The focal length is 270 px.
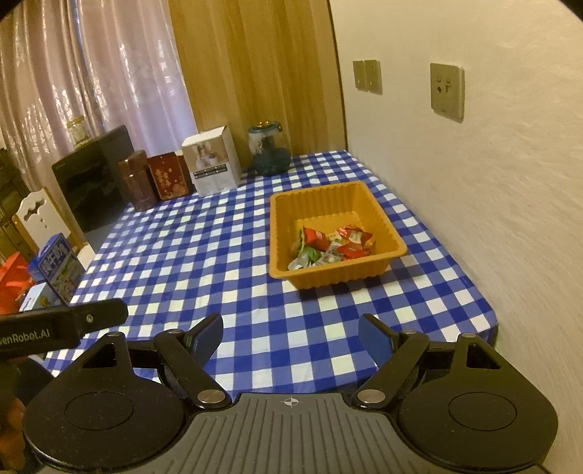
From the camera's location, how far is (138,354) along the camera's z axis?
0.080 m

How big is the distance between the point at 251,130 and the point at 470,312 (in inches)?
29.53

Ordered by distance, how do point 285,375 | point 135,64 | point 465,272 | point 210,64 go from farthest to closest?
point 135,64, point 210,64, point 465,272, point 285,375

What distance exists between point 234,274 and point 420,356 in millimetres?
470

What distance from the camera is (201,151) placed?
2.427 feet

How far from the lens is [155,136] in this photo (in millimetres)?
1538

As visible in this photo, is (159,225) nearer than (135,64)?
Yes

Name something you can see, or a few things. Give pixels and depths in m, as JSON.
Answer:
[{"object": "wall", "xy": [492, 182], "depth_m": 0.299}, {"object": "orange plastic tray", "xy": [375, 213], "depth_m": 0.499}, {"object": "wrapped snacks", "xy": [329, 246], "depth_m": 0.499}]

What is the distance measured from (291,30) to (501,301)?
90.8 cm

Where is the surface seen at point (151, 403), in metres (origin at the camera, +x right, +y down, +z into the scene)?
(-0.032, 0.035, 0.050)

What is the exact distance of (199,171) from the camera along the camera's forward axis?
0.780m

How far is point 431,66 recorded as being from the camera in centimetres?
33.2

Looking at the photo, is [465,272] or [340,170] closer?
[465,272]

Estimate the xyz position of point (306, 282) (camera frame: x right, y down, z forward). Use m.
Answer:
(0.028, 0.047, 0.436)

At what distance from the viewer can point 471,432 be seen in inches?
1.52

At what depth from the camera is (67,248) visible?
35.71 inches

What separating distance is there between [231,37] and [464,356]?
3.097ft

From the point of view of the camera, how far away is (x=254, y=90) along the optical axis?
2.535ft
